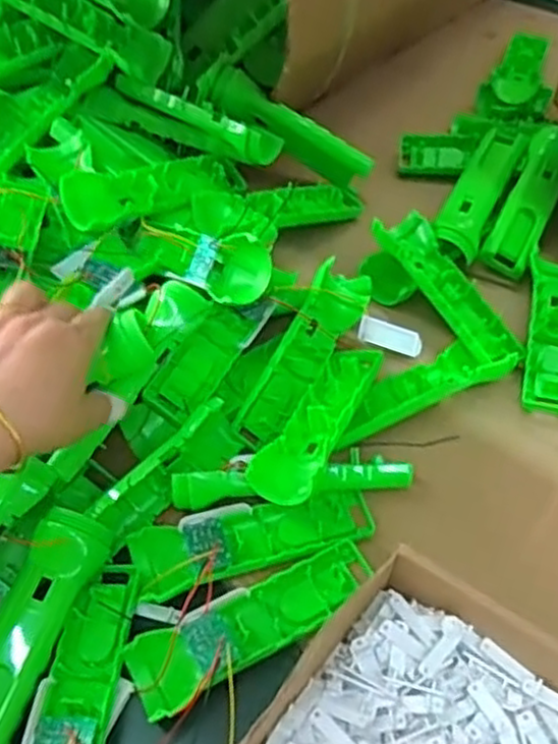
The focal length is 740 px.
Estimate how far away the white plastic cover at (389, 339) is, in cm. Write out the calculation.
Endpoints: (358, 326), (422, 348)
True size ≈ 5.4 cm
Apparent size = √((422 − 358)² + (348 − 326)²) = 68 px
Depth = focal length × true size ÷ apparent size = 740 × 5.4 ÷ 68 = 58.8 cm
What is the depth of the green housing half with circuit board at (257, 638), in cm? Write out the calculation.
Endpoints: (132, 681), (371, 570)
True size ≈ 16.4 cm
Apparent size = √((371 − 132)² + (681 − 570)²) = 264 px
Depth = focal length × true size ÷ apparent size = 740 × 16.4 ÷ 264 = 46.0 cm
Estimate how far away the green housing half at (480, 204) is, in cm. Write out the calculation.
Endpoints: (511, 129), (453, 256)
True size ≈ 12.7 cm
Apparent size = √((511 − 453)² + (256 − 129)²) = 140 px
Depth = focal length × true size ÷ apparent size = 740 × 12.7 ÷ 140 = 67.1 cm
